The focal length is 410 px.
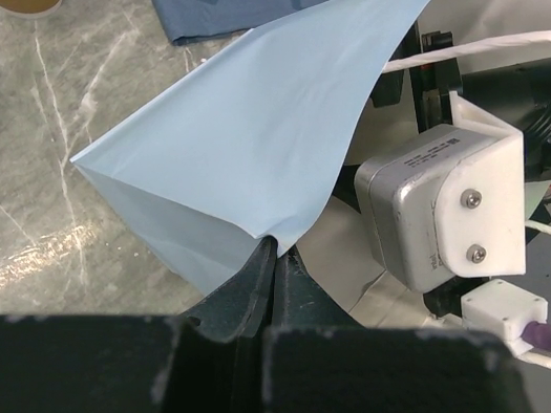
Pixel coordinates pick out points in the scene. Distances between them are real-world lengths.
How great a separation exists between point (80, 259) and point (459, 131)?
336mm

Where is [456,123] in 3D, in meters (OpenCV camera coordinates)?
(0.065, -0.030, 0.144)

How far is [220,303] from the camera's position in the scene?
0.088 metres

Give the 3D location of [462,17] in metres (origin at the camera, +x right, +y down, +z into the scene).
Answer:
(0.094, -0.095, 0.198)

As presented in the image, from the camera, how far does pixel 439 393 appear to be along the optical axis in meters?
0.030

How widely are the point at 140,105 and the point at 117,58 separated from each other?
0.171 ft

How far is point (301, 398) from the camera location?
3.0 centimetres

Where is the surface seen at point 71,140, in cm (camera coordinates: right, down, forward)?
(-18.4, -6.0, 37.9)

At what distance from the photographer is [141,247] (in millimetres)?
380

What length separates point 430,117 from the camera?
160 mm

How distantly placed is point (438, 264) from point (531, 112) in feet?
0.302

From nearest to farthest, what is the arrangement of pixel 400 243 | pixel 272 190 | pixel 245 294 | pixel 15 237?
pixel 245 294 → pixel 400 243 → pixel 272 190 → pixel 15 237

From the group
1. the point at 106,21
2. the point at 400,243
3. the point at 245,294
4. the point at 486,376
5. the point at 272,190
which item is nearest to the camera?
the point at 486,376

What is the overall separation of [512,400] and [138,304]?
37.7 cm

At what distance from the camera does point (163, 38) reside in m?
0.421

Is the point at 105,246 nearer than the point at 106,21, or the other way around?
the point at 105,246

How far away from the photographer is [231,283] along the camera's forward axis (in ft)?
0.330

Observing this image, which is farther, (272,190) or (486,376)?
(272,190)

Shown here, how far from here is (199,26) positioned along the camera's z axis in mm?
423

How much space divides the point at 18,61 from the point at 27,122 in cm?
5.8

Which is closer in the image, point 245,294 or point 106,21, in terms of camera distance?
point 245,294

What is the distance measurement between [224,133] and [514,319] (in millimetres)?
131

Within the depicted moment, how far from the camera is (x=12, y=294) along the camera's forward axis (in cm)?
34.6
